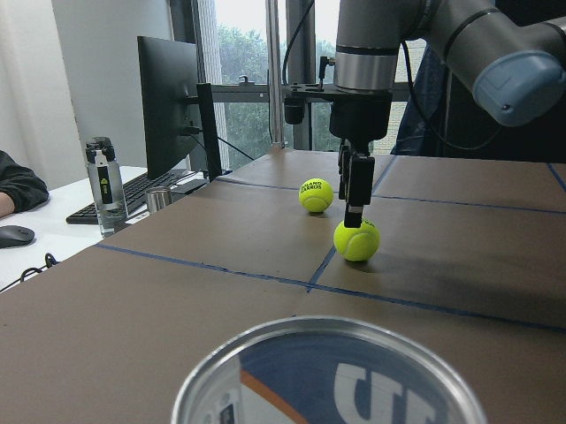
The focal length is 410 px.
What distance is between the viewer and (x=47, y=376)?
0.42 metres

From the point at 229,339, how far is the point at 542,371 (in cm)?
31.9

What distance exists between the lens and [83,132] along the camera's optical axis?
2234mm

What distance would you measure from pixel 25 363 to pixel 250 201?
1.782 feet

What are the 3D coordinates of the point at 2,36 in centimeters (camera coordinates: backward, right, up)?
(-212.2, -146.3, 92.6)

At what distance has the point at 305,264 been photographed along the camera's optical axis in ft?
2.04

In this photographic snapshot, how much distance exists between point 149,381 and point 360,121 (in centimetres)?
36.4

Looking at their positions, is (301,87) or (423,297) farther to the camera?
(423,297)

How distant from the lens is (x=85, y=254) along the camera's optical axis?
26.79 inches

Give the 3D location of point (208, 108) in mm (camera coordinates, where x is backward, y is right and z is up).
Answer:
(-1163, -212, 300)

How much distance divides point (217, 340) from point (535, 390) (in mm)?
318

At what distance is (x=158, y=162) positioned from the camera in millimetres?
994

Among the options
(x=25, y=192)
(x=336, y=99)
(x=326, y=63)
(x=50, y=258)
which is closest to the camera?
(x=336, y=99)

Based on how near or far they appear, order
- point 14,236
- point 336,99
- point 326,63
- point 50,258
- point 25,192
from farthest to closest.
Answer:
point 25,192
point 14,236
point 50,258
point 326,63
point 336,99

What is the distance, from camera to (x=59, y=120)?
221.0 centimetres

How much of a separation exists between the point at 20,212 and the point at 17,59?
139.7cm

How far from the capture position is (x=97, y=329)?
19.21 inches

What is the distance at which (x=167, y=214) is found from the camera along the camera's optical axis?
85.2cm

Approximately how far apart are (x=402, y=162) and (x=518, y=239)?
53.8 cm

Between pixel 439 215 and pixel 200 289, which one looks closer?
pixel 200 289

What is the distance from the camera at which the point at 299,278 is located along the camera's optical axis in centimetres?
58.4

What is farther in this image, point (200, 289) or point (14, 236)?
point (14, 236)

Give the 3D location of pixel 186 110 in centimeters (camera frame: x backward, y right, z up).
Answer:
(-117.3, -27.7, 29.6)
